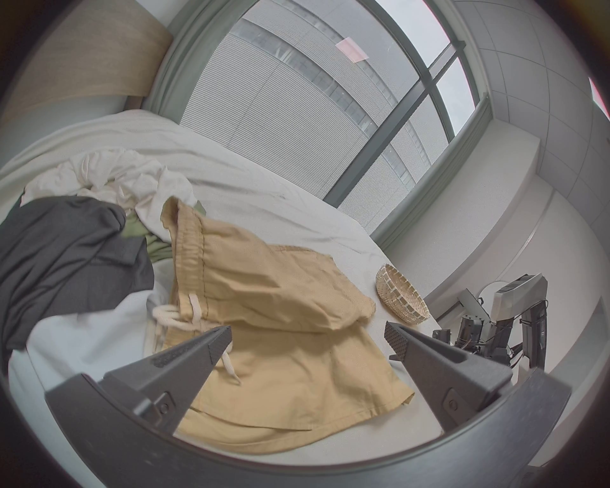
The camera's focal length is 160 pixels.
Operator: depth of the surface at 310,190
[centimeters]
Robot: 140.5 cm
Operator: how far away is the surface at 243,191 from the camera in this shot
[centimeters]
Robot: 50.9 cm
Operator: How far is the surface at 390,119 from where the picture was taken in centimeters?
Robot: 111.9 cm
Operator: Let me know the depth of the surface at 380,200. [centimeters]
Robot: 159.0 cm
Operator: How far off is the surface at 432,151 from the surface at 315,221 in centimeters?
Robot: 173.5 cm
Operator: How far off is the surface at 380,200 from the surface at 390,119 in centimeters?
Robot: 79.6 cm
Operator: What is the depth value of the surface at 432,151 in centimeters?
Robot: 135.7 cm
